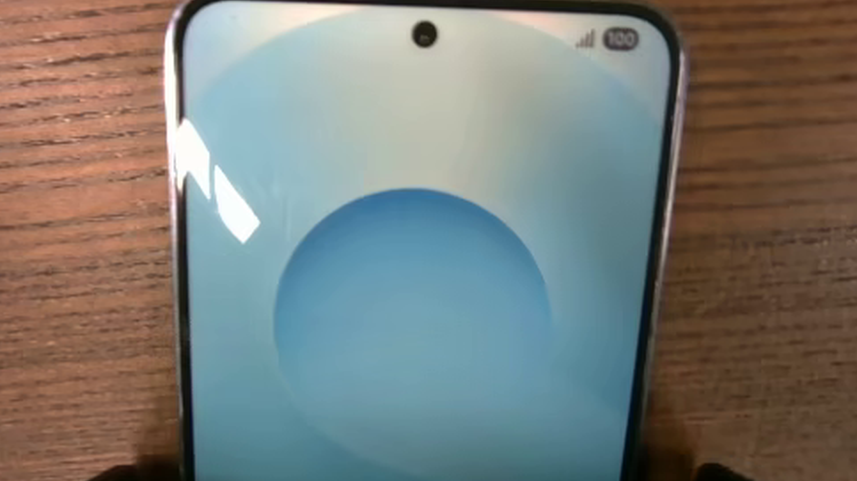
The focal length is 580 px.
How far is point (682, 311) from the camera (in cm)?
9.1
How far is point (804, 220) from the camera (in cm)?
8.8
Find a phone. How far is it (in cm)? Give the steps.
Position in the image: (423, 137)
Edge pixels: (176, 298), (655, 298)
Apparent span = 655 − 176 = 479 px
True span ≈ 7.2 cm
Depth = focal length × true span / apparent span = 580 × 7.2 / 479 = 8.7 cm
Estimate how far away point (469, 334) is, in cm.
8.6
